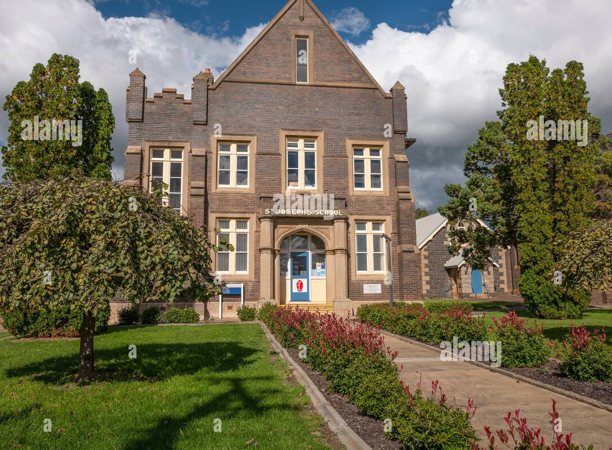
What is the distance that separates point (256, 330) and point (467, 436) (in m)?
11.6

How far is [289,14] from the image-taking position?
21.8 meters

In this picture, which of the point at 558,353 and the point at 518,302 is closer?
the point at 558,353

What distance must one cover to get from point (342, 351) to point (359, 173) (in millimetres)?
14610

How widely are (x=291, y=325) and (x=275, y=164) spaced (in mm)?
10447

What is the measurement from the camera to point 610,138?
23.8m

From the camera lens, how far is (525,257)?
61.4 feet

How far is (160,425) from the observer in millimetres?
5372

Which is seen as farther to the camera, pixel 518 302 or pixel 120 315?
pixel 518 302

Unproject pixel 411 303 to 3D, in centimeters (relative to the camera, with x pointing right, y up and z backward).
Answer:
(458, -341, -1906)

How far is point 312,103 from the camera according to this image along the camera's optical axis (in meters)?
21.0

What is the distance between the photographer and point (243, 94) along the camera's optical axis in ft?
68.1

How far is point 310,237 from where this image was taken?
20.7 metres

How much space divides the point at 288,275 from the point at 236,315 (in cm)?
302

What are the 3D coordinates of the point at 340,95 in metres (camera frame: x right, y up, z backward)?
(1.64, 6.27, -21.37)

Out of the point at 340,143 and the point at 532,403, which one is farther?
the point at 340,143

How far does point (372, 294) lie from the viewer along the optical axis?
66.3 feet

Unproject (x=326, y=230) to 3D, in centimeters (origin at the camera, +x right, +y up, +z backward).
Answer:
(96, -25, -2015)

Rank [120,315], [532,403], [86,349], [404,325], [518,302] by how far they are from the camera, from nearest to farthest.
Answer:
1. [532,403]
2. [86,349]
3. [404,325]
4. [120,315]
5. [518,302]

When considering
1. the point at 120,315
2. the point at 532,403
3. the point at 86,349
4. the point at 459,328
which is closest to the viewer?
the point at 532,403

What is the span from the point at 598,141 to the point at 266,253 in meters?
18.1

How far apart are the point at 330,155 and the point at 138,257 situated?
1469cm

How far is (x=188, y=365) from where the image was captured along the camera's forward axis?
907 centimetres
